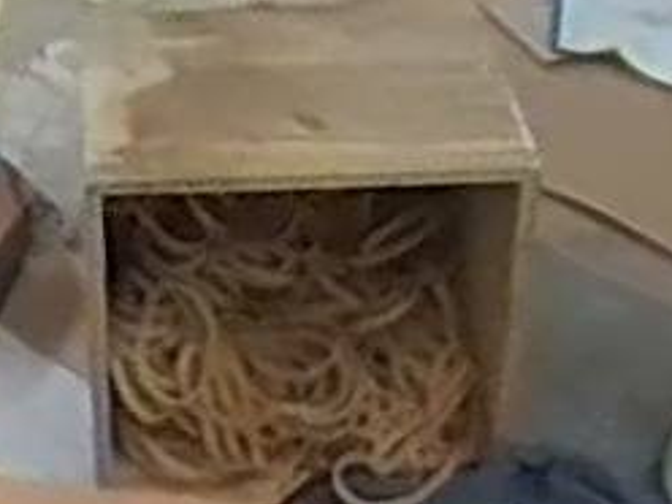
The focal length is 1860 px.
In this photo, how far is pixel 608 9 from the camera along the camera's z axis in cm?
125.5

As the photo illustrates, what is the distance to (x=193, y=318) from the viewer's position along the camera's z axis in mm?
902

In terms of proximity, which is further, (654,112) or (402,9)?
(654,112)

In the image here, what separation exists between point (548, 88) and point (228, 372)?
1.276 feet

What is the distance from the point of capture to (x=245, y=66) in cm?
86.4

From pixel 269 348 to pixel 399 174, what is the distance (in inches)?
5.61

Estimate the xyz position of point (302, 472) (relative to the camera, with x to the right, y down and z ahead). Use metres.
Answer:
(-0.017, 0.107, 0.908)

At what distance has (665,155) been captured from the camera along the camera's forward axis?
1166mm

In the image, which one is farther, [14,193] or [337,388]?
[14,193]

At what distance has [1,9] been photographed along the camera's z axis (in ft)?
3.62

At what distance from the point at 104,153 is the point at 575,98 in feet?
1.54

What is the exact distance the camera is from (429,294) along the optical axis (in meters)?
0.95

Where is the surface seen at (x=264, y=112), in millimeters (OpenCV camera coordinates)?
(-32, -63, 835)

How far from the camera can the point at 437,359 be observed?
3.059 ft

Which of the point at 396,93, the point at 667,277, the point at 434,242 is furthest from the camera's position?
the point at 667,277

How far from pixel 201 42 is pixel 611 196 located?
34.5cm

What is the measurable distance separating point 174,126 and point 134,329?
0.11 meters

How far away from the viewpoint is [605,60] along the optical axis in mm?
1236

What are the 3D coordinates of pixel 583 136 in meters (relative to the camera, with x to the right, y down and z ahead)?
(0.151, -0.071, 1.157)

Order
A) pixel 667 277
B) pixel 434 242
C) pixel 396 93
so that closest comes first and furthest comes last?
pixel 396 93, pixel 434 242, pixel 667 277

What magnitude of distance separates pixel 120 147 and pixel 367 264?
0.620 ft

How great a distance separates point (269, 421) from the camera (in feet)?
2.95
